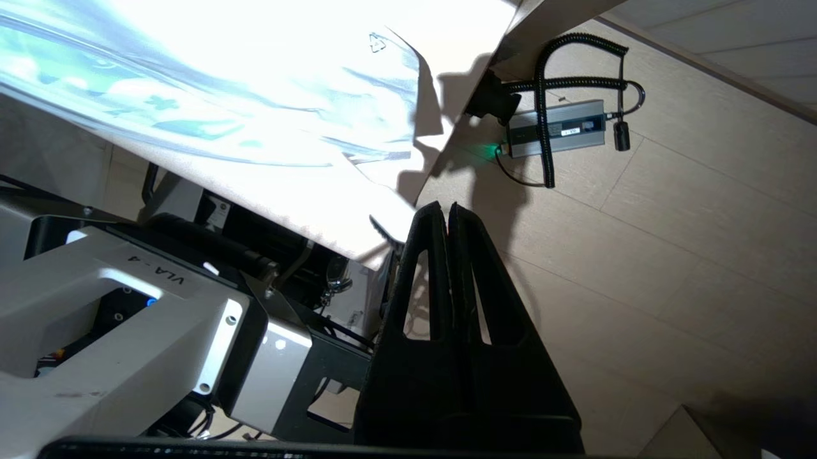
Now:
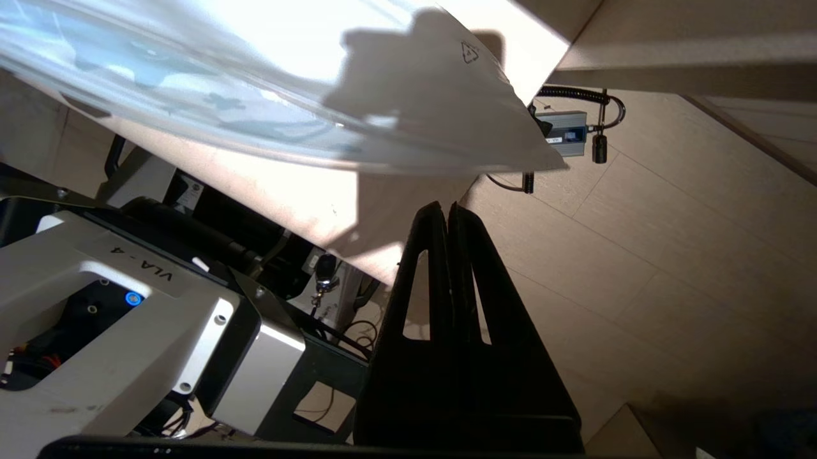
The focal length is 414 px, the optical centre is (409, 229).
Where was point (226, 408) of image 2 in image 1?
[243, 407]
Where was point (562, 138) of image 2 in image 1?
[579, 128]
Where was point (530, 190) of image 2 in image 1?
[551, 184]
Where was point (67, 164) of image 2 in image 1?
[114, 196]
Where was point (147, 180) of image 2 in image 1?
[178, 202]
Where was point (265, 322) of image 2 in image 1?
[272, 321]
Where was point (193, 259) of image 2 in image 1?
[204, 264]
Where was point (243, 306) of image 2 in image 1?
[252, 306]
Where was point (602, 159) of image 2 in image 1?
[625, 146]
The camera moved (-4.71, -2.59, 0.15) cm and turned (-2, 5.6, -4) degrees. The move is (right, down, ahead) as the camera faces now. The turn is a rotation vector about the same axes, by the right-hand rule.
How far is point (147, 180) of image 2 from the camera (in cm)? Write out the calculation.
Same point in image 1: (178, 202)
Lens distortion: small
With the camera's turn undone = (178, 202) rotated by (2, -5.6, 4) degrees = (124, 167)
Shift in x = 124 - 147 = -23 px
Pixels from centre = 124 - 409 = -285 px
Depth = (focal length * move right - pixels from centre * move ahead) / shift = (414 * (-4.71) - (-285) * 0.15) / (-23) = (-1949.94 - (-42.75)) / (-23) = -1907.19 / (-23) = 82.9 cm
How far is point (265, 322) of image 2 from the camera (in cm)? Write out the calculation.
Same point in image 1: (272, 321)
Lens distortion: small
With the camera's turn undone = (272, 321) rotated by (2, -5.6, 4) degrees = (221, 298)
Shift in x = 221 - 265 = -44 px
Pixels from centre = 221 - 409 = -188 px
Depth = (focal length * move right - pixels from centre * move ahead) / shift = (414 * (-4.71) - (-188) * 0.15) / (-44) = (-1949.94 - (-28.2)) / (-44) = -1921.74 / (-44) = 43.7 cm
